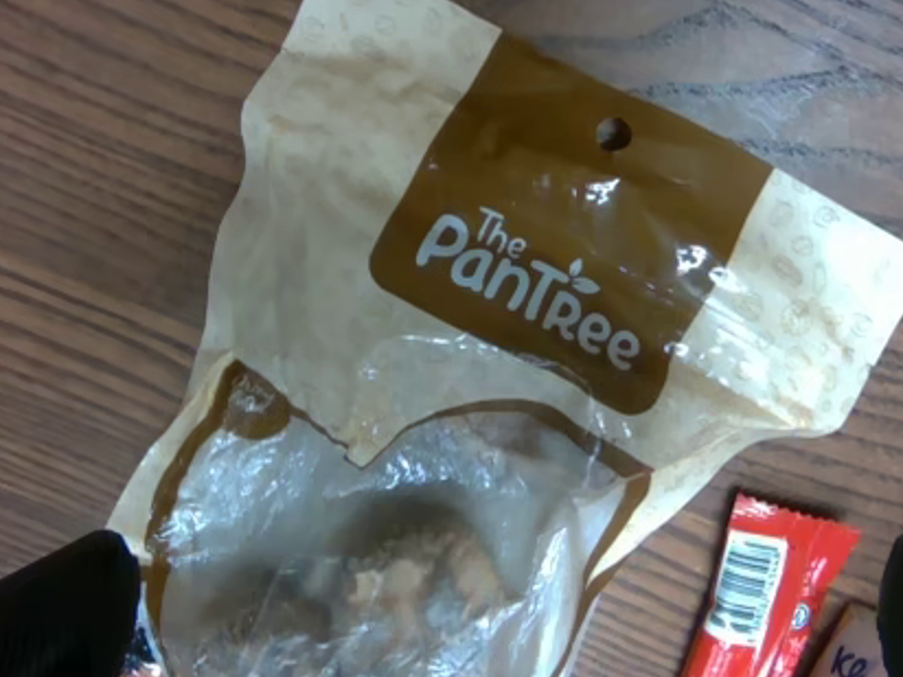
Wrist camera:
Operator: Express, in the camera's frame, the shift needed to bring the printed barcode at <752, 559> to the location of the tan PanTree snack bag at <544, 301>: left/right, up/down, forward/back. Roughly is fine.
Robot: Left 6 cm, then up 7 cm, then back 3 cm.
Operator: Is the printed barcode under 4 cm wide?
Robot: Yes.
